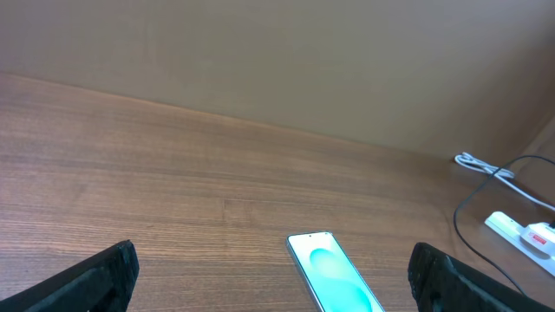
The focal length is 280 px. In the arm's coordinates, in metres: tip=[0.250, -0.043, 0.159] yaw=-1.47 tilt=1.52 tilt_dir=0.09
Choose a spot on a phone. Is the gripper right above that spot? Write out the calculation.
Phone: pixel (338, 287)
Where the gripper would land: below the picture
Error right in the picture ≈ 0.123 m
Error up in the picture ≈ 0.132 m
Picture right, in the arm's axes = (cos(yaw), sin(yaw)) = (cos(-1.47), sin(-1.47)) = (0.101, -0.995)
Picture up, in the arm's axes = (-sin(yaw), cos(yaw)) = (0.995, 0.101)
Move = error right * picture right + error up * picture up = 0.123 * (0.101, -0.995) + 0.132 * (0.995, 0.101) = (0.144, -0.109) m
Goal = tip + move = (0.250, -0.043) + (0.144, -0.109) = (0.394, -0.152) m
Length of the move = sqrt(0.144^2 + (-0.109)^2) = 0.181 m
Lined up (within 0.02 m)? 0.181 >= 0.02, so no
